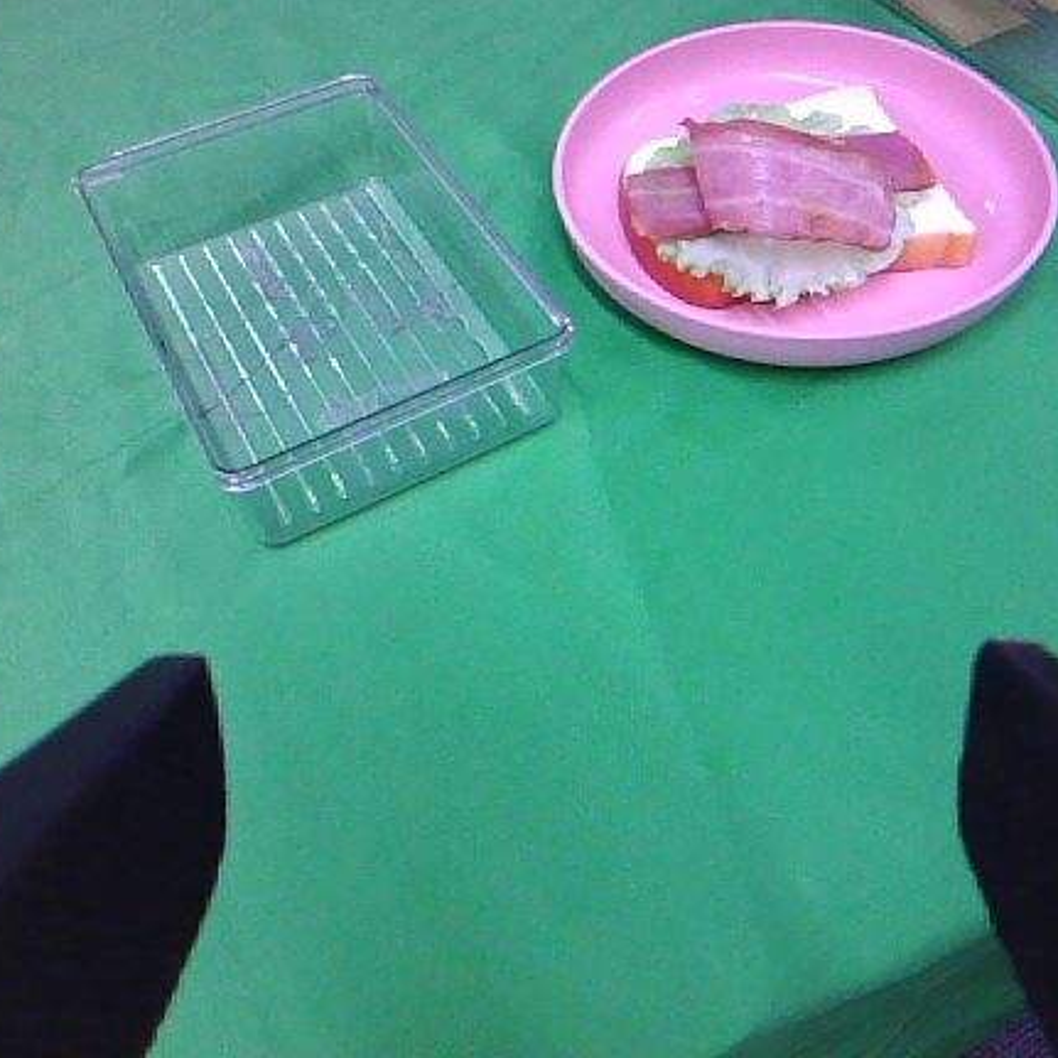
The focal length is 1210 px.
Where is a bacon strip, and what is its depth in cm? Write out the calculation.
Position in the image: (791, 185)
Opposite edges: (695, 170), (893, 192)
Span in the image = sqrt((893 - 695)^2 + (192 - 170)^2) = 199 px
True span: about 8.1 cm
Depth = focal length * true span / span in the image = 1210 * 8.1 / 199 = 49.3 cm
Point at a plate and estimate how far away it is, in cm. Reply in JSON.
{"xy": [980, 143], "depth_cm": 54.2}
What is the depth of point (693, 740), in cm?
38.0
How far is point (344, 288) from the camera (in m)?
0.516
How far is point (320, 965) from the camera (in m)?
0.340
